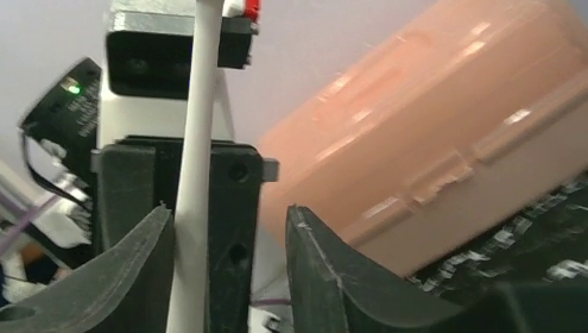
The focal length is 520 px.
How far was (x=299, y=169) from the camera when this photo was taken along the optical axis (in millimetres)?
608

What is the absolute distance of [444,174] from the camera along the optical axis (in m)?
0.589

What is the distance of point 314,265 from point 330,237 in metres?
0.017

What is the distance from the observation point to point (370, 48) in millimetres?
740

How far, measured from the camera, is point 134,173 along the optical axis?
0.192 m

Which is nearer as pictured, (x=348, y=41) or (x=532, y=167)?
(x=532, y=167)

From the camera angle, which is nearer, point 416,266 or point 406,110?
point 406,110

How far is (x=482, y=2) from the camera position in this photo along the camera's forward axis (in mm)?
589

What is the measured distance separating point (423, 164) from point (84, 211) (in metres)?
0.371

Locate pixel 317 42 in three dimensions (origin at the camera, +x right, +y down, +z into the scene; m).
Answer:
(0.032, -0.175, 0.729)

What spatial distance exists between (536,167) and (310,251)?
1.832 feet

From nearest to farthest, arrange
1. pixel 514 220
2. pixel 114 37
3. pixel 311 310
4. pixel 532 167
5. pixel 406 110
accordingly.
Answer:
pixel 311 310 < pixel 114 37 < pixel 406 110 < pixel 532 167 < pixel 514 220

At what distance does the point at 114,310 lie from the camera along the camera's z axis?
0.074m

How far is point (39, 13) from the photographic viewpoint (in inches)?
26.64

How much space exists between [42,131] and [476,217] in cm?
51.0

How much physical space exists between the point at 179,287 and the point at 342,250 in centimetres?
5.3

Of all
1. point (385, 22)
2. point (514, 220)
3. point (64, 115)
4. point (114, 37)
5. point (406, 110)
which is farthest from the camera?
point (385, 22)

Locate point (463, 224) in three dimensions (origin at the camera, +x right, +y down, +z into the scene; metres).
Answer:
(0.198, 0.067, 0.633)

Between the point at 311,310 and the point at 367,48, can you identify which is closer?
the point at 311,310

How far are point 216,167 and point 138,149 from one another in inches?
1.23

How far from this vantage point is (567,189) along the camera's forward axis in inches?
24.38

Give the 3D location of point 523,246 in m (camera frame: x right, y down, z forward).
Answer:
(0.252, 0.089, 0.603)

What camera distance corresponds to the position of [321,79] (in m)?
0.751
